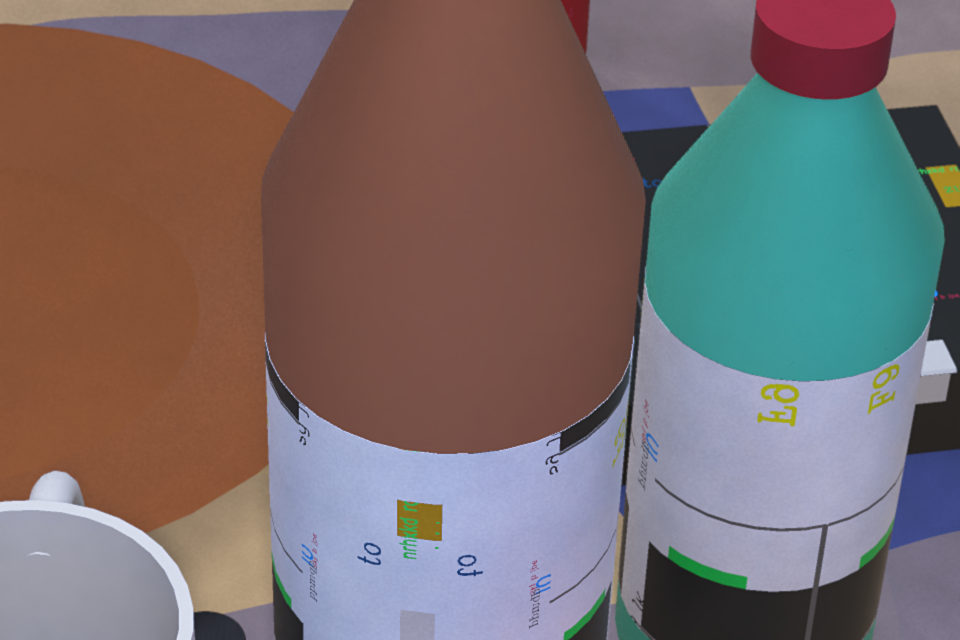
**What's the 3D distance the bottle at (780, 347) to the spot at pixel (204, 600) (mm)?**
187

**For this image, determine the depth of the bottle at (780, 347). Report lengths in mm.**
587

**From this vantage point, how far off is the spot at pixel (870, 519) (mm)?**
633

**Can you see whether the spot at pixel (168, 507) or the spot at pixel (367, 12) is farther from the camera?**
spot at pixel (168, 507)

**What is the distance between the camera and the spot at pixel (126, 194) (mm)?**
816

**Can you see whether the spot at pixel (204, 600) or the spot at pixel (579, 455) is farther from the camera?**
spot at pixel (204, 600)

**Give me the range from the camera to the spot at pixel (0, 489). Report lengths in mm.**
713

